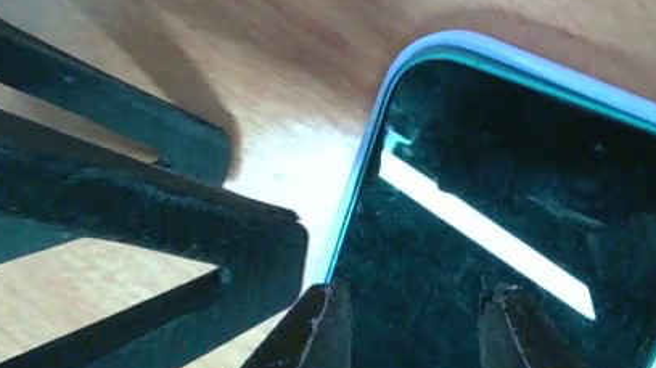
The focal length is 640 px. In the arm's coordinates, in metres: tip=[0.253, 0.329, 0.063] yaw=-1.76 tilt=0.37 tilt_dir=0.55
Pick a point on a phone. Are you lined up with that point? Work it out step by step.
Phone: at (508, 167)
Spot straight below the gripper: (467, 211)
Error right in the picture: about 0.008 m
Error up in the picture: about 0.011 m
Picture right, in the arm's axes = (cos(yaw), sin(yaw)) = (cos(-1.76), sin(-1.76)) = (-0.188, -0.982)
Picture up, in the arm's axes = (-sin(yaw), cos(yaw)) = (0.982, -0.188)
Move = error right * picture right + error up * picture up = 0.008 * (-0.188, -0.982) + 0.011 * (0.982, -0.188) = (0.009, -0.010) m
Goal = tip + move = (0.253, 0.329) + (0.009, -0.010) = (0.262, 0.319) m
Distance to move = sqrt(0.009^2 + (-0.010)^2) = 0.013 m
Lined up (within 0.02 m)? 0.013 < 0.02, so yes
